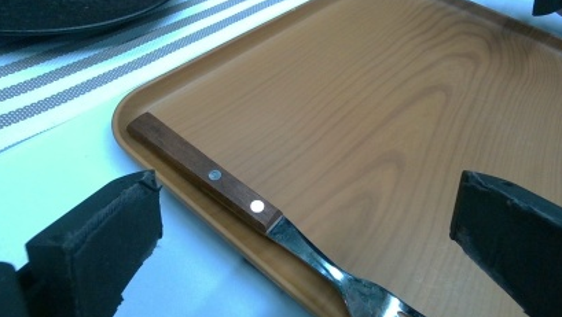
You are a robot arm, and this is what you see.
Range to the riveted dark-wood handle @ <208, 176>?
Estimated at 6.0 inches.

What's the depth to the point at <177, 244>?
Somewhere near 5.5 inches.

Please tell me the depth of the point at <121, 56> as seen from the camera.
8.5 inches, roughly.

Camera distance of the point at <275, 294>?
About 5.2 inches.

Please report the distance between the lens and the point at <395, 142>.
Looks like 7.8 inches.

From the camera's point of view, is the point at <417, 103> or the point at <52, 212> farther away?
The point at <417, 103>, it's more distant.

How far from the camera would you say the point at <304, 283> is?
5.3 inches.

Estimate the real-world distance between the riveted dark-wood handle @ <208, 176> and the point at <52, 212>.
3.0 inches

